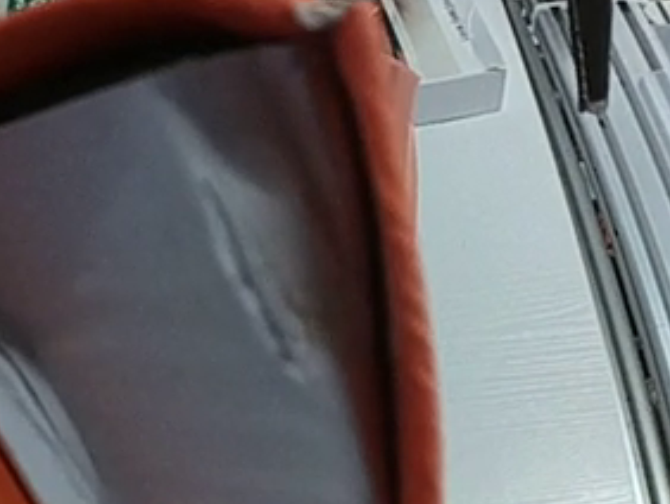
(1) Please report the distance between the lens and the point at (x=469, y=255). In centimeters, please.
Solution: 51.5
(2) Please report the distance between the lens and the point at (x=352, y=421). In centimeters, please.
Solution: 5.9
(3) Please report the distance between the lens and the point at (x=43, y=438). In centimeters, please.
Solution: 6.9
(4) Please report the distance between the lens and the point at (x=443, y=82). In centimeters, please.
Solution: 54.5
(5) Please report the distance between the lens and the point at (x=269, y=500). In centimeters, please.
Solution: 6.3
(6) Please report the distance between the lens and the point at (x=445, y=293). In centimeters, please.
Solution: 50.1
